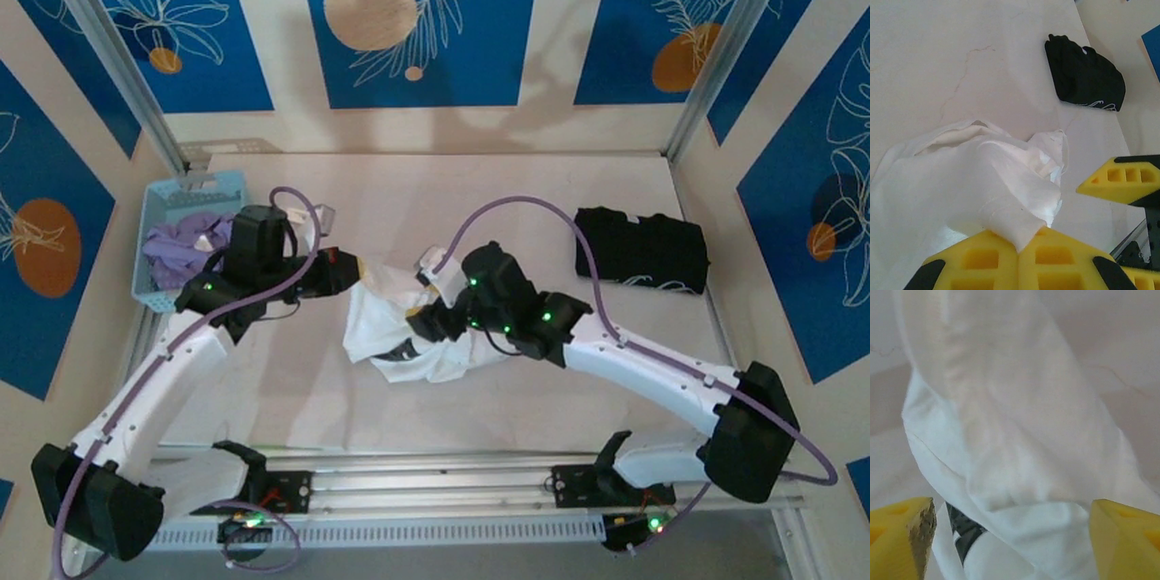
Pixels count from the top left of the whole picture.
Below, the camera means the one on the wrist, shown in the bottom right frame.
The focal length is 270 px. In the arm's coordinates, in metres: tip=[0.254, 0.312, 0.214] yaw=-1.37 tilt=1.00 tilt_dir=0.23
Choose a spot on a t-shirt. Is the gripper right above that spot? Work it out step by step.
T-shirt: pixel (1010, 428)
Going straight down, the gripper lands at: (1015, 528)
Offset right in the picture ~ -0.001 m
Offset up in the picture ~ 0.035 m
Picture right, in the arm's axes = (cos(yaw), sin(yaw)) = (cos(-1.37), sin(-1.37)) = (0.199, -0.980)
Picture up, in the arm's axes = (-sin(yaw), cos(yaw)) = (0.980, 0.199)
Move = offset right * picture right + offset up * picture up = -0.001 * (0.199, -0.980) + 0.035 * (0.980, 0.199) = (0.034, 0.008) m
Target = tip + move = (0.254, 0.312) + (0.034, 0.008) = (0.288, 0.320) m
Length of the move = sqrt(0.034**2 + 0.008**2) = 0.035 m
Lined up (within 0.02 m)? 0.035 >= 0.02, so no
